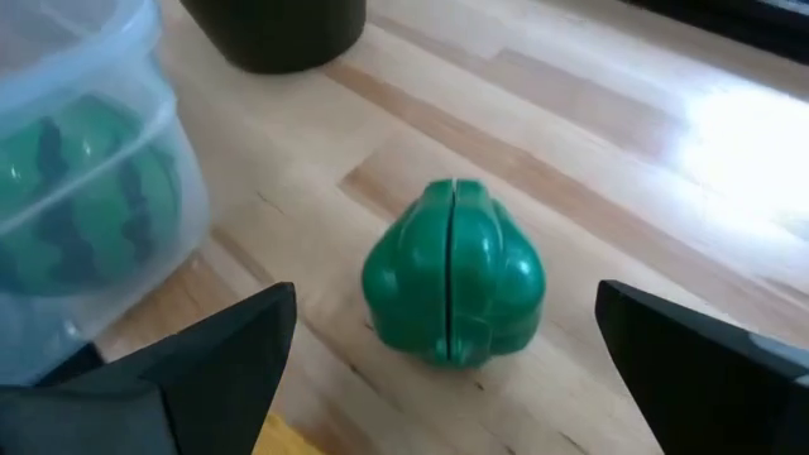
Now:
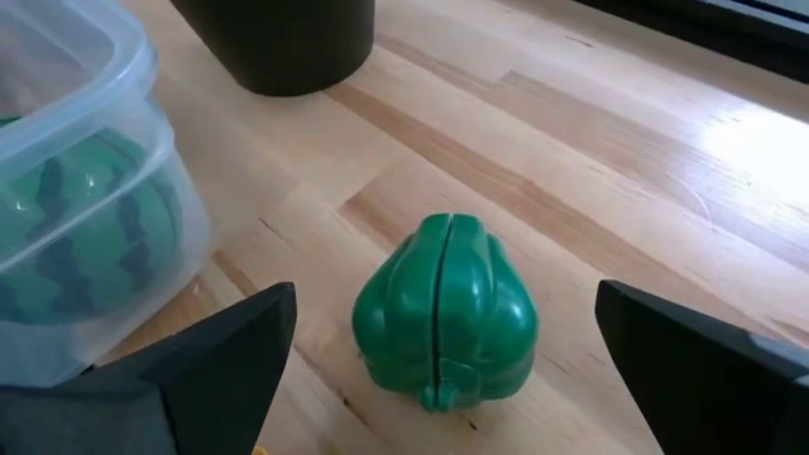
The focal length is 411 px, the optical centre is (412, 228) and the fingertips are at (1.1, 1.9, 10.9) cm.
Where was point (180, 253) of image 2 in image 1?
[180, 226]
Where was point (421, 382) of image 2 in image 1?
[433, 337]
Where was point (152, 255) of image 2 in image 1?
[153, 226]
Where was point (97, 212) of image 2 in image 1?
[98, 176]
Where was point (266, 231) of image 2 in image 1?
[264, 206]
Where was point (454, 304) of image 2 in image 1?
[466, 259]
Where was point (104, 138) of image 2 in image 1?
[100, 101]
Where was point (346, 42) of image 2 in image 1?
[339, 20]
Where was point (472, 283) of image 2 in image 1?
[482, 240]
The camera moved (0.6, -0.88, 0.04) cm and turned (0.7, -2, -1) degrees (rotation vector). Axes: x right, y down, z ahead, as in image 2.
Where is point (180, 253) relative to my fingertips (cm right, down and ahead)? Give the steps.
Match in image 1: (180, 226)
Lens distortion: small
With the camera's turn undone = (180, 226) rotated by (-0.7, 2, 1) degrees = (199, 227)
Parallax in y = 227 - 253 = -26 px
Pixels from centre = 227 - 228 = -1 px
Depth = (focal length * move down - pixels from centre * move ahead) / parallax = (411 * (-0.88) - (-1) * 0.04) / (-26) = (-361.68 - (-0.04)) / (-26) = -361.64 / (-26) = 13.9 cm
Right of the camera: about -8.0 cm
Down from the camera: about 0.9 cm
From the fingertips = (right, down, depth) - fingertips = (-8.0, 0.9, 13.9) - (1.1, 1.9, 10.9) = (-9.1, -1.0, 3.0) cm
Between the fingers? no
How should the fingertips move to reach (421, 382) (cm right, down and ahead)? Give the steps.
Match in image 1: (433, 337)
Lens distortion: small
With the camera's turn undone = (433, 337) rotated by (-0.7, 2, 1) degrees = (446, 343)
Parallax in y = 343 - 382 = -39 px
Pixels from centre = 343 - 228 = 115 px
Depth = (focal length * move down - pixels from centre * move ahead) / parallax = (411 * (-0.88) - 115 * 0.04) / (-39) = (-361.68 - 4.6) / (-39) = -366.28 / (-39) = 9.4 cm
Right of the camera = (x - centre x) * depth / focal length = (421 - 412) * 9.4 / 411 = 0.2 cm
Down from the camera = (y - centre y) * depth / focal length = (382 - 228) * 9.4 / 411 = 3.5 cm
From the fingertips = (right, down, depth) - fingertips = (0.2, 3.5, 9.4) - (1.1, 1.9, 10.9) = (-0.9, 1.6, -1.5) cm
Between the fingers? maybe
